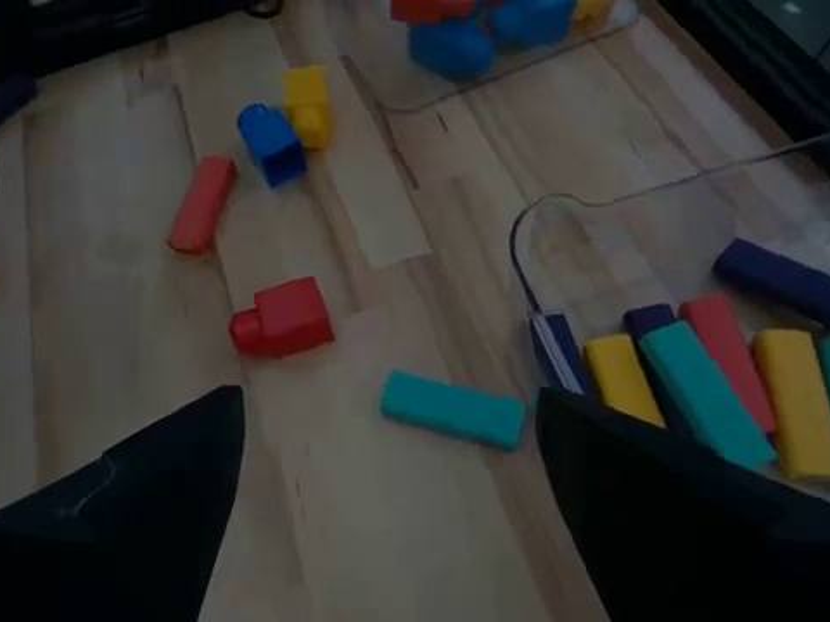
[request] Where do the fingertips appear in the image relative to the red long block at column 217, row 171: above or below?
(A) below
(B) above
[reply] A
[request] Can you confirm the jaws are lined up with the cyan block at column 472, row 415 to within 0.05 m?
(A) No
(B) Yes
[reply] A
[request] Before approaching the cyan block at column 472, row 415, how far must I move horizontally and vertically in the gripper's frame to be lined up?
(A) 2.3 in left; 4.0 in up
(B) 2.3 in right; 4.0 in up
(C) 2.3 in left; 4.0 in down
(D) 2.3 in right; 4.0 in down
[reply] D
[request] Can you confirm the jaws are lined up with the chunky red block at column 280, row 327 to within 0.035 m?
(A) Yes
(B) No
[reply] B
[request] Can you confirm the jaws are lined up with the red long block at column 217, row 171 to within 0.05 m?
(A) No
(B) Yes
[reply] A
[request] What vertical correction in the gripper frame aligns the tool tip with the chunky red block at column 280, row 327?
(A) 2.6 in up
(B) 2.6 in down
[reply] B
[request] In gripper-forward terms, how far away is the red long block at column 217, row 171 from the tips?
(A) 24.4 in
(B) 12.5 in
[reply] B
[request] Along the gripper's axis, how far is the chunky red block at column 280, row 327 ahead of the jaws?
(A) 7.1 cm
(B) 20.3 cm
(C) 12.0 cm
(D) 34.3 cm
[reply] B
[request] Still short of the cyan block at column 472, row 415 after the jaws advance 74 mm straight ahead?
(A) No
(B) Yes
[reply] B
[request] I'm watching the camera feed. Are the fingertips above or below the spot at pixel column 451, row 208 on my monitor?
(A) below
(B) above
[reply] A
